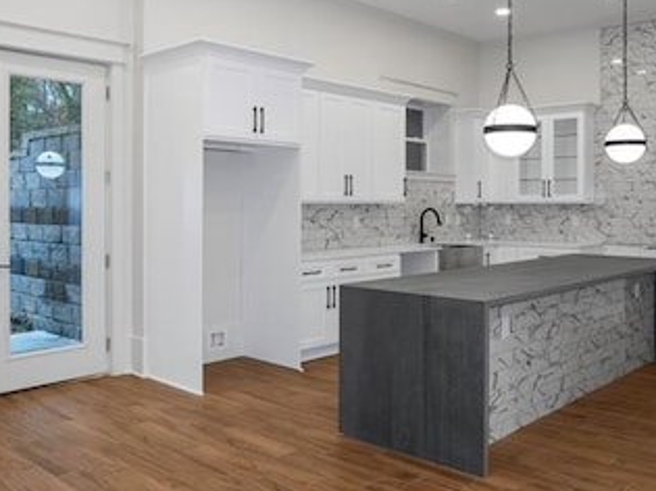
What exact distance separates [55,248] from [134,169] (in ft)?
2.72

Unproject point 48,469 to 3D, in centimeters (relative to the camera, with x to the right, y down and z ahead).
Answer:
(-138, 111, 374)

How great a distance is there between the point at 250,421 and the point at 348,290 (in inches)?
43.1

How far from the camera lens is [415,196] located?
799 cm

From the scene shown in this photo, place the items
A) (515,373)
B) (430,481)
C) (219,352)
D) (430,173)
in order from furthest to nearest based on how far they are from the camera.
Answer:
(430,173), (219,352), (515,373), (430,481)

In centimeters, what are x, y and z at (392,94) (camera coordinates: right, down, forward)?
(66, -153, 707)

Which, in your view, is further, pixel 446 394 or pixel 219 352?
pixel 219 352

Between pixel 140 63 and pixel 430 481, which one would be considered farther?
pixel 140 63

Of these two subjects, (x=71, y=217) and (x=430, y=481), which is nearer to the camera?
(x=430, y=481)

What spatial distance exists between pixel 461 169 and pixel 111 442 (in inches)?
212

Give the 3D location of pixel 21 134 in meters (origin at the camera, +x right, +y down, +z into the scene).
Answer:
(-2.14, -0.79, 5.13)

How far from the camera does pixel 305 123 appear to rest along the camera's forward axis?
6341mm

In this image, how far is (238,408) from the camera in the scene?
4.76 m

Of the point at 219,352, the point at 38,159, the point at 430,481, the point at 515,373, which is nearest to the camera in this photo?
the point at 430,481

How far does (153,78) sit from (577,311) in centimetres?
357

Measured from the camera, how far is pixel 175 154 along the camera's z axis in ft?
17.3

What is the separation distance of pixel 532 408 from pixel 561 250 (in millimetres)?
3670

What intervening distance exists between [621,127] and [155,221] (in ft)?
11.8

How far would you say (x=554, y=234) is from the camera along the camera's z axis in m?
8.10

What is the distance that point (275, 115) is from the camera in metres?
5.56

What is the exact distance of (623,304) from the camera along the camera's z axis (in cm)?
543

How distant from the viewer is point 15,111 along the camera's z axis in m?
5.10

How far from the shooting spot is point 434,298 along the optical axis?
366 centimetres
